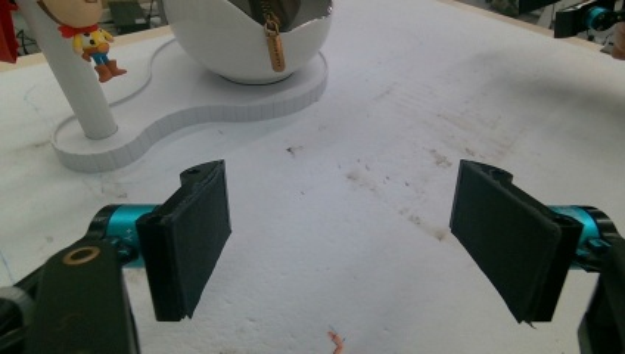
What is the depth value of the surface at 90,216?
7.4 inches
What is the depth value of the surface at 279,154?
9.5 inches
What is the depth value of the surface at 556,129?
11.8 inches
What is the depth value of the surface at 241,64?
9.5 inches
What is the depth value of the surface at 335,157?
9.6 inches
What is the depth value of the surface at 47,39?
6.6 inches
